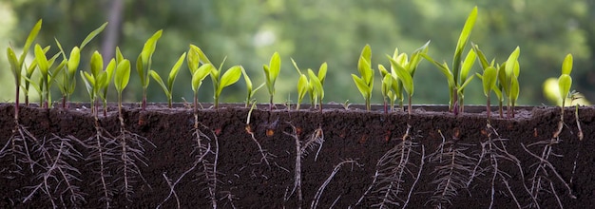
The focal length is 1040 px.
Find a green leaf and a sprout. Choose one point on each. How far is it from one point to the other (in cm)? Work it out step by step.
Green leaf: at (463, 41), depth: about 116.5 cm
Sprout: at (458, 66), depth: about 117.6 cm
Offset across the image: about 2.9 cm
Depth offset = 117.6 - 116.5 = 1.1 cm
Distance = sqrt(offset across the image^2 + depth offset^2) = sqrt(2.9^2 + 1.1^2) = 3.1 cm
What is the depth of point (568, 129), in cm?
114.2
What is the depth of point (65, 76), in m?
1.191
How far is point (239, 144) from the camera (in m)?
1.167
